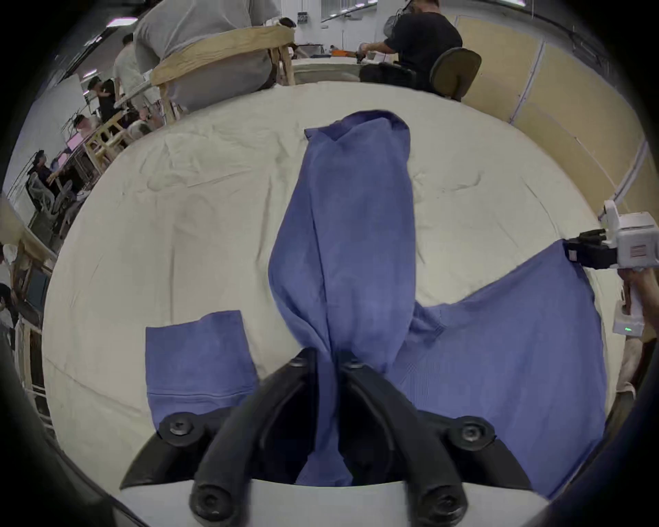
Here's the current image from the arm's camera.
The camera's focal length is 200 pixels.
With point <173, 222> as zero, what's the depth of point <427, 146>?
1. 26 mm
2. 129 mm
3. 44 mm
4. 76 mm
4.

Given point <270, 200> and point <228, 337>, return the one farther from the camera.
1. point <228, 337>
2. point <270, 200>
2.

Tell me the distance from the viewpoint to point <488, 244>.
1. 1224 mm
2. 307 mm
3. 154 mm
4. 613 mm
3.

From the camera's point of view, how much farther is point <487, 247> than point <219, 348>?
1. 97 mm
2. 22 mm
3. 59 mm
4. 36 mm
4.

